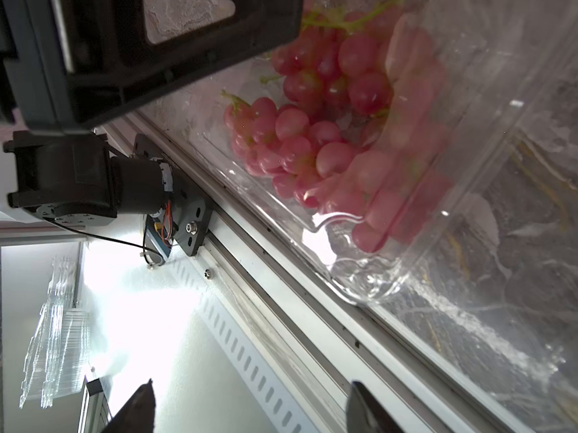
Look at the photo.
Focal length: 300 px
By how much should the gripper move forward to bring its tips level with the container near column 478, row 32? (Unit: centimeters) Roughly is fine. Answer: 11 centimeters from the fingertips.
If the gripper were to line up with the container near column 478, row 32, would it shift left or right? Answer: Should be right.
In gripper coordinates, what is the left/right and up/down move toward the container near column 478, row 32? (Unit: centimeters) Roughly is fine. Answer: You'd move 11 centimeters to the right and 10 centimeters up.
